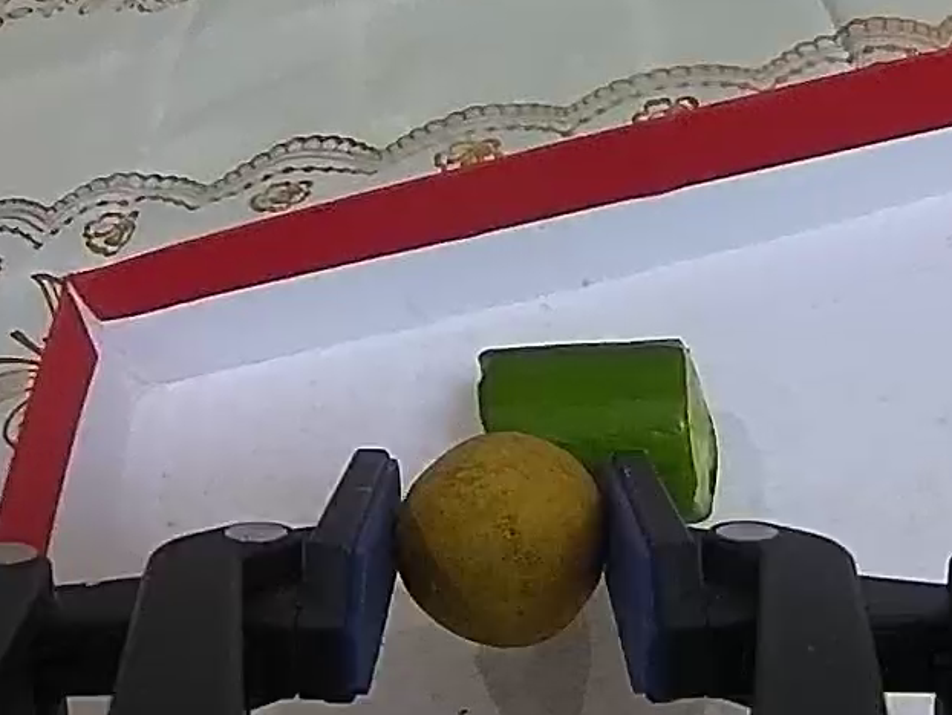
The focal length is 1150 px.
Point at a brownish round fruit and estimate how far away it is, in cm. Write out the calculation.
Location: (504, 515)
Endpoints: (499, 432), (499, 646)
Apparent size = 646 − 432 = 214 px
Real size ≈ 2.7 cm
Distance = focal length × real size ÷ apparent size = 1150 × 2.7 ÷ 214 = 14.5 cm
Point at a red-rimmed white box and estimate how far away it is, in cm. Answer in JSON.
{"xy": [870, 253], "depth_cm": 23.4}
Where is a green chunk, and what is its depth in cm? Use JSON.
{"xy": [597, 398], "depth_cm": 18.2}
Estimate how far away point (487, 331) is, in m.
0.244
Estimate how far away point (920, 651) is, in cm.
9.3
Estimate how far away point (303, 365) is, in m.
0.249
